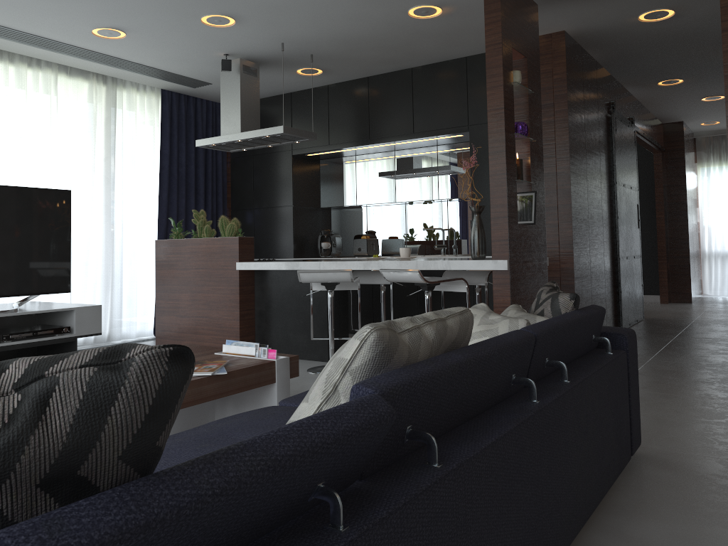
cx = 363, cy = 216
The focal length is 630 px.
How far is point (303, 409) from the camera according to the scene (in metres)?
1.28

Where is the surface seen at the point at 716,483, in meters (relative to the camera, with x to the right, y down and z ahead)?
(1.23, 0.93, 2.19)

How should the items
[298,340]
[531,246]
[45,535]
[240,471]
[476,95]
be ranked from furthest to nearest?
[476,95] > [298,340] > [531,246] > [240,471] > [45,535]

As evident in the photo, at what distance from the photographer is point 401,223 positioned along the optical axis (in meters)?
6.73

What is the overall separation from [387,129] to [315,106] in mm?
946

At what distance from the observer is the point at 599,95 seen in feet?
19.3

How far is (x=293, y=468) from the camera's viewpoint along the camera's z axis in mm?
807

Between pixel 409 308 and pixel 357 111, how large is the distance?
6.59ft

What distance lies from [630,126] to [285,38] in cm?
405

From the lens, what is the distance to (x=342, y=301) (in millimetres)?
4894

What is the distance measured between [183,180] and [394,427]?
5980 mm

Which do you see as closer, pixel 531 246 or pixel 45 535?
pixel 45 535

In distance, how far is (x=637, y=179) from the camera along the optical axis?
276 inches

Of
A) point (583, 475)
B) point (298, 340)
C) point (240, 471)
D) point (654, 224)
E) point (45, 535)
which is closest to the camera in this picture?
point (45, 535)

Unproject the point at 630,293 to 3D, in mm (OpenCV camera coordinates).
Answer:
(2717, 779, 6408)

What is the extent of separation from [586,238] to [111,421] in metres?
5.08

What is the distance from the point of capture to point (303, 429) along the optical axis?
0.86 metres

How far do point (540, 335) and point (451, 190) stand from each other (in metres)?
4.49

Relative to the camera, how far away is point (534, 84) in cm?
431

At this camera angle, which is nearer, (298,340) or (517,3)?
(517,3)

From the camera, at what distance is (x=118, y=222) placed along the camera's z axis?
613cm

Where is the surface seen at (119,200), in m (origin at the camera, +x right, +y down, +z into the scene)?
(-2.40, -0.16, 6.14)
